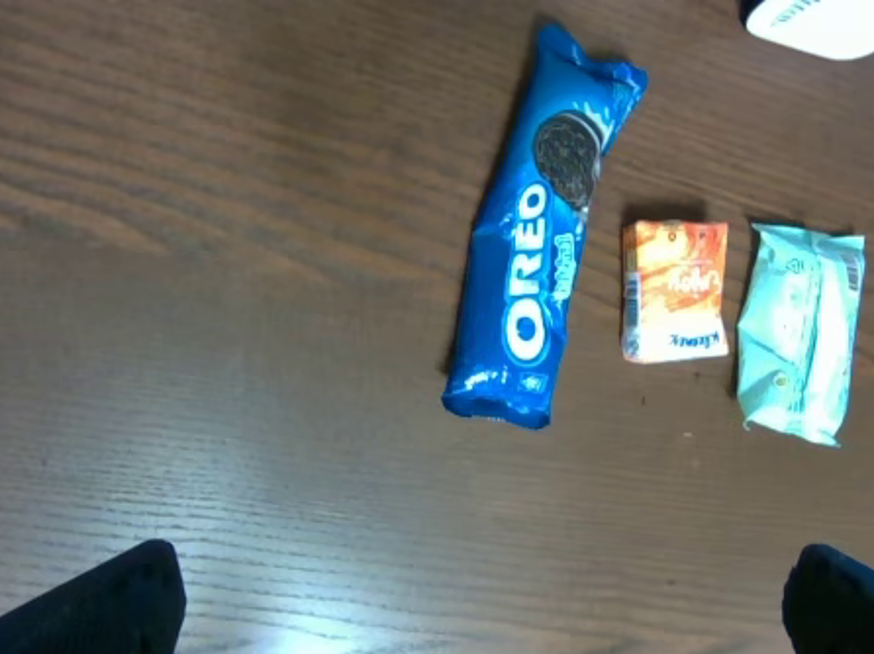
If this photo were turned upside down, would the mint-green packet @ (x=804, y=324) show up to the right or left of the blue Oreo pack @ (x=539, y=235)?
left

If the robot exchanged the positions of the blue Oreo pack @ (x=539, y=235) and the orange packet @ (x=673, y=286), would the orange packet @ (x=673, y=286) appear on the left or right of the blue Oreo pack @ (x=539, y=235)?
left

